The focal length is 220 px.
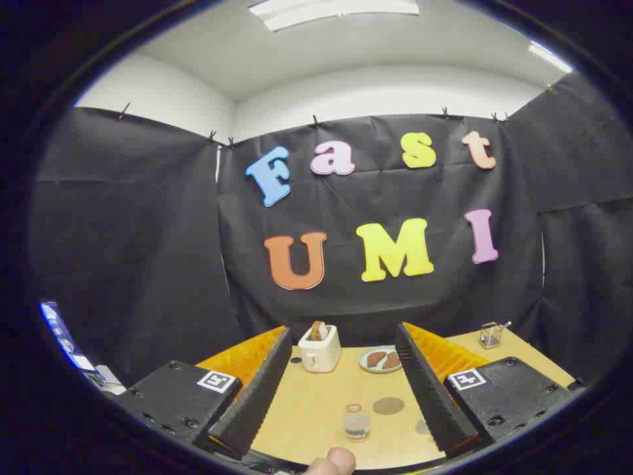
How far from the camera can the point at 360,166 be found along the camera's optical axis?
1.01 m

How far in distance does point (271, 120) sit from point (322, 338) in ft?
5.06

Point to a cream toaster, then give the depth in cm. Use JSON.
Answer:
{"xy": [320, 349], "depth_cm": 66.8}

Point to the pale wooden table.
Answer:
(308, 415)

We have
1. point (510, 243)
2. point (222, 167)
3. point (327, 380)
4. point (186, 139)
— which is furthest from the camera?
point (222, 167)

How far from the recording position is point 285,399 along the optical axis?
508 mm

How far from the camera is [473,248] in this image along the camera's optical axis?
2.756 feet

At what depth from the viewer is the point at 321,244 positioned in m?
1.01

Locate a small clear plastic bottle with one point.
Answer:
(357,423)

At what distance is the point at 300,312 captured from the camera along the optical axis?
990 mm

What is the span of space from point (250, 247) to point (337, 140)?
79.0 cm

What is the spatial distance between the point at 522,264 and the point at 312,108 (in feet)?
5.57

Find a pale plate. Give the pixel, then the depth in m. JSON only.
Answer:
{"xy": [364, 361], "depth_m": 0.673}

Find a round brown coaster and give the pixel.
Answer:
(388, 406)

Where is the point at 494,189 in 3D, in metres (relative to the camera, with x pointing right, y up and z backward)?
(0.914, 0.309, -0.816)

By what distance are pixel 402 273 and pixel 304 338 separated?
0.54 meters

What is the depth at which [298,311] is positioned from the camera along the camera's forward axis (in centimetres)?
99.2

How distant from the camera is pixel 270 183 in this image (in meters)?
1.11

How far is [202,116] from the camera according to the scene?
1192 millimetres

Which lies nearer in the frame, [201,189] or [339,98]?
[201,189]

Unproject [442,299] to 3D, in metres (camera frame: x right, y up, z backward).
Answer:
(0.583, -0.331, -0.852)

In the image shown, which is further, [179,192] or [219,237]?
[219,237]
